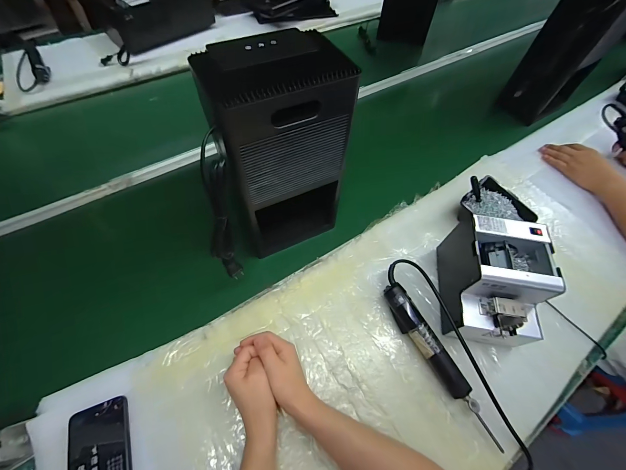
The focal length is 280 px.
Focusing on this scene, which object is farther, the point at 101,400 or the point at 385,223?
the point at 385,223

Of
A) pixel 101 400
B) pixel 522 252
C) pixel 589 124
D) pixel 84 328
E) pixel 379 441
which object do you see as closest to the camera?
pixel 379 441

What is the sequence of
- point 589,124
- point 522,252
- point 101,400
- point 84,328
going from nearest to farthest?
point 101,400, point 522,252, point 84,328, point 589,124

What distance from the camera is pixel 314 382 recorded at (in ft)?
1.531

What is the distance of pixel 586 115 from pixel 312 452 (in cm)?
124.3

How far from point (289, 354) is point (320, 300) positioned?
13.8cm

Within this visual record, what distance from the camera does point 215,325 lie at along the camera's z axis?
0.502 m

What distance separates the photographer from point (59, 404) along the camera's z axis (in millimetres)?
422

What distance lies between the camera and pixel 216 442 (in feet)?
1.378

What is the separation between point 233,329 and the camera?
0.500 meters

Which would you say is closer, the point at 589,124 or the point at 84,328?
the point at 84,328

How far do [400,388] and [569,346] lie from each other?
0.325 m

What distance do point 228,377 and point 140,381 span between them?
6.54 inches

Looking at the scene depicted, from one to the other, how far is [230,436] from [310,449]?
0.400ft

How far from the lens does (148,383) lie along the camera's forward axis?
44.9 centimetres

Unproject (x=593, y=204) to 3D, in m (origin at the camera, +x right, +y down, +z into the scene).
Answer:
(0.680, -0.074, 0.688)

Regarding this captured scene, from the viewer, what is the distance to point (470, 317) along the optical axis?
478mm

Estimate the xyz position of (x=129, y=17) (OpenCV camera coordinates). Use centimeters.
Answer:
(-57.0, -67.7, 87.8)

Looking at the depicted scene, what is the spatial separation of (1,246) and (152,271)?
268 millimetres

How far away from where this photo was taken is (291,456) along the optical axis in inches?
16.56

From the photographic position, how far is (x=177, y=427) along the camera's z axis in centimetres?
42.5

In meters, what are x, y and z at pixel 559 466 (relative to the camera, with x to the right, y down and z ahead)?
(0.831, 0.778, 0.957)

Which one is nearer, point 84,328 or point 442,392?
point 442,392
